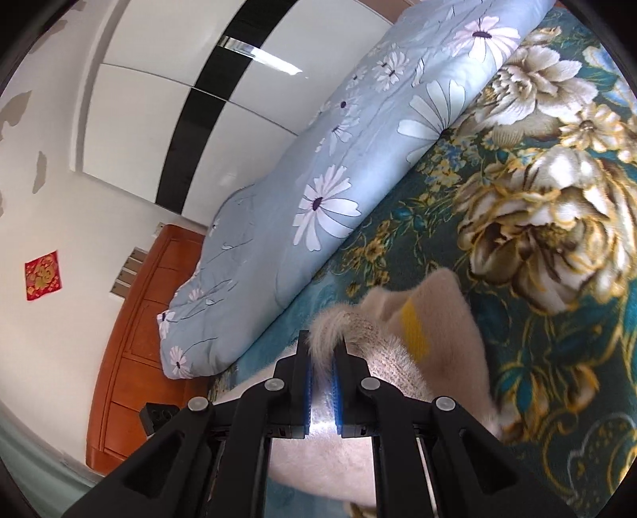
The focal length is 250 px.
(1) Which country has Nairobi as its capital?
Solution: Kenya
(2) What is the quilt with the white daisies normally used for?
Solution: It is normally used to keep someone warm in bed.
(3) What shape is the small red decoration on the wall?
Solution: It is roughly square.
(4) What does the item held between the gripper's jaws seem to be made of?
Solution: It seems to be made of soft, fuzzy fabric.
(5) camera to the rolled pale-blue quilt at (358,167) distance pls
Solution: ~37.1 cm
